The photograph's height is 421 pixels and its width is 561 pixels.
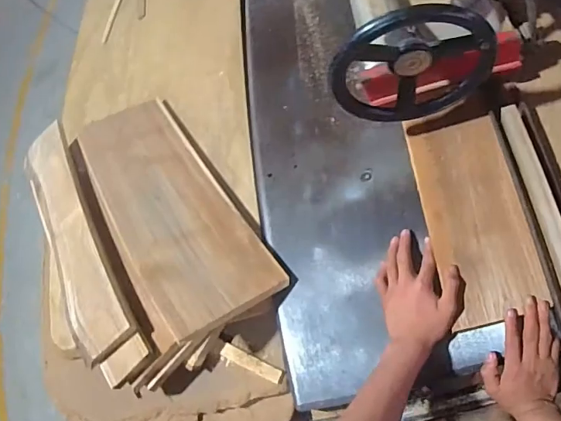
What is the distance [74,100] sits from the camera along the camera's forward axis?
1.155 m

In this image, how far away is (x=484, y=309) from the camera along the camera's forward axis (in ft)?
1.969

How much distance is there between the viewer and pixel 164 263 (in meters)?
0.736

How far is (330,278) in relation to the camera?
0.721 metres

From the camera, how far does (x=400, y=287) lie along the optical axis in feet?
2.101

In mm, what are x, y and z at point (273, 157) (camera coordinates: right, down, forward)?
(-13, -93, 840)

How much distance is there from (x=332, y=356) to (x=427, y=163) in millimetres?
327

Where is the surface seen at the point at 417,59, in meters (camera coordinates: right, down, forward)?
(0.170, -0.196, 0.575)

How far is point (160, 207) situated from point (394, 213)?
1.307ft

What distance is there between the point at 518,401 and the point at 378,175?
1.341 feet

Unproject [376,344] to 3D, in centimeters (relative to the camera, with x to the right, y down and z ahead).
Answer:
(13.4, 19.6, 66.5)

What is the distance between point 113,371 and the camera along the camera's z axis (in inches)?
28.02

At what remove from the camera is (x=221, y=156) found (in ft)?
2.939

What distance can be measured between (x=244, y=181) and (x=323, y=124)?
17.4 cm

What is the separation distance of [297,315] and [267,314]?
7.5cm

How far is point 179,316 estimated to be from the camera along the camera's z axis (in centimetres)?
67.2

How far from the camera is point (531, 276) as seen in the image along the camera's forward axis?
584mm
